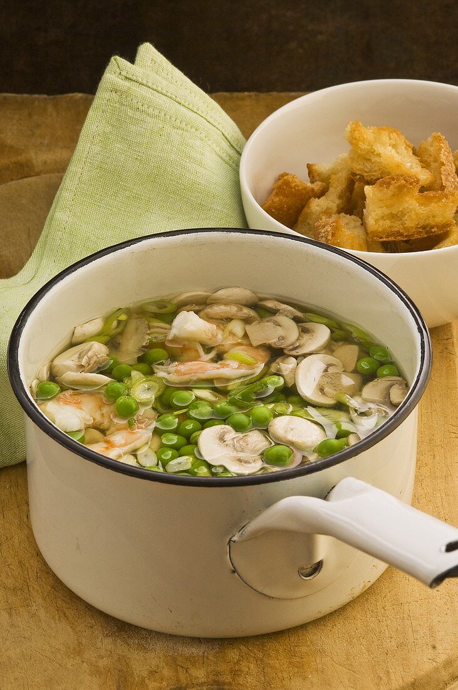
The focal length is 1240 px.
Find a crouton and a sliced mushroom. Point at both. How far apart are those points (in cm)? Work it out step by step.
Crouton: at (383, 153), depth: about 61.3 cm
Sliced mushroom: at (233, 448), depth: about 46.4 cm
Offset across the image: about 15.2 cm
Depth offset = 61.3 - 46.4 = 14.9 cm
Straight-line distance = sqrt(offset across the image^2 + depth offset^2) = sqrt(15.2^2 + 14.9^2) = 21.3 cm
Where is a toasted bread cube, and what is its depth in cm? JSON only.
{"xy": [406, 209], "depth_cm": 58.8}
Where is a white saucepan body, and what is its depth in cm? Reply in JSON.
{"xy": [188, 516], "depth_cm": 42.3}
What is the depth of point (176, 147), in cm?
65.5
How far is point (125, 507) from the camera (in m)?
0.428
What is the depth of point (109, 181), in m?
0.648
